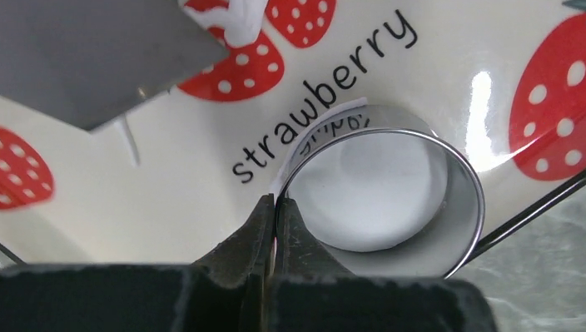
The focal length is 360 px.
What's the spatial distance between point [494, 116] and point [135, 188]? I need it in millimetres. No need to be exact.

181 mm or so.

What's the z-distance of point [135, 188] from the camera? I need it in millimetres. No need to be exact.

The camera is 190 mm from point [135, 188].

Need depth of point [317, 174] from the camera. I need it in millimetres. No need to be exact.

Point [317, 174] sits about 171 mm away.

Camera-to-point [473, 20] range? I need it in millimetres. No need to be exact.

I'd estimate 150 mm.

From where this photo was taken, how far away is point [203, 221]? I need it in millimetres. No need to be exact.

193 mm from the camera.

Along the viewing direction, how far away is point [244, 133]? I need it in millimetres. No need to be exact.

The depth is 175 mm.

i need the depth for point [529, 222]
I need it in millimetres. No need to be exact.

About 179 mm.

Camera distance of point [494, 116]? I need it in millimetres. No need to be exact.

Maybe 162 mm.

